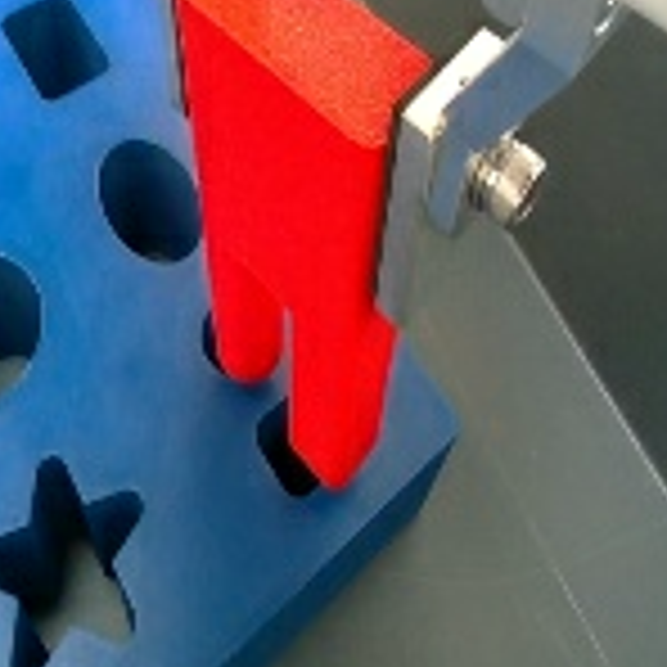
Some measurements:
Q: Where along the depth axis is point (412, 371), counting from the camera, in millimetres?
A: 225 mm.
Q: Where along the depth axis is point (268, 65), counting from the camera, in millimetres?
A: 114 mm.
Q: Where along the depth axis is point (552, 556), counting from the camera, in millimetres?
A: 262 mm.
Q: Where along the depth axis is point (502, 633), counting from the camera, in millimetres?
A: 248 mm.
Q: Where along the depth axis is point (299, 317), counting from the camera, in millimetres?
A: 151 mm.
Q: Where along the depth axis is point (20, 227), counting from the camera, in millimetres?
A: 226 mm.
